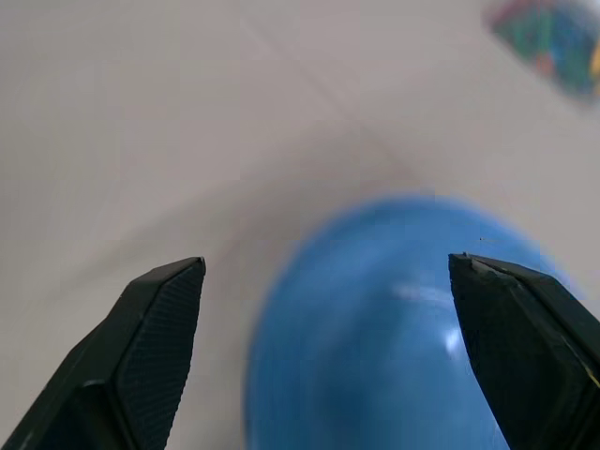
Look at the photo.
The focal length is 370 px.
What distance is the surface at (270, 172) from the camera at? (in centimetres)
20.5 cm
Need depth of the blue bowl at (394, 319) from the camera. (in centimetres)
17.1 cm
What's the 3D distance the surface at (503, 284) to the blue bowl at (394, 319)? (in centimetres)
10.2 cm
